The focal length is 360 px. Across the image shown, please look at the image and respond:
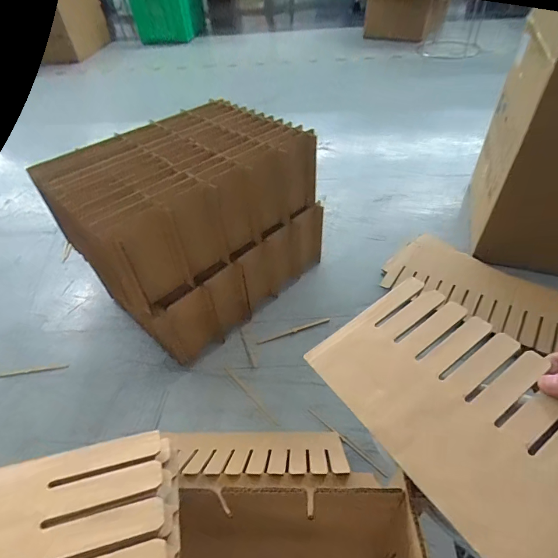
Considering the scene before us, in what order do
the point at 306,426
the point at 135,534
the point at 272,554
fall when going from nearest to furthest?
the point at 135,534, the point at 272,554, the point at 306,426

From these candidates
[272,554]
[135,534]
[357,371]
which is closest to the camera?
[135,534]

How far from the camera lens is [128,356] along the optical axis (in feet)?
2.606

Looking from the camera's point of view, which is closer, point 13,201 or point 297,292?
point 297,292

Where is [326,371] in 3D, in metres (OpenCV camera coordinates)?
(0.051, 0.099, 0.382)

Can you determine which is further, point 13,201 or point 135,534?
point 13,201

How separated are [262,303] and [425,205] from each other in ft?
2.069

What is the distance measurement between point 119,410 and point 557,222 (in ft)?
3.351

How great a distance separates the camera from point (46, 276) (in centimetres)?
98.5

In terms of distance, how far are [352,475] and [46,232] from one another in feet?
3.620

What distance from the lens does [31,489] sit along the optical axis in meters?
0.284

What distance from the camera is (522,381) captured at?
333 millimetres

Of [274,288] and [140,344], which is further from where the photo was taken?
[274,288]

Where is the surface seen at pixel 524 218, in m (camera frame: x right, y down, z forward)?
(0.558, -0.138, 0.809)

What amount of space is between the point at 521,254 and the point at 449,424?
736 mm

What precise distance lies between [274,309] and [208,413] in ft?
0.926

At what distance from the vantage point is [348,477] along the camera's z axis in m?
0.468

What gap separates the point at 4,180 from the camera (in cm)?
146.3

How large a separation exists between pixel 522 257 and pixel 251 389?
72.7cm

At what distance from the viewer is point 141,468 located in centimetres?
30.7

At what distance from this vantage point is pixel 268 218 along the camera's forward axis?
76.8 cm

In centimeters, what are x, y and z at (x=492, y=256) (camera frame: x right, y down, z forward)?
(54.4, -5.7, 90.6)

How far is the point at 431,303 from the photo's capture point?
16.25 inches
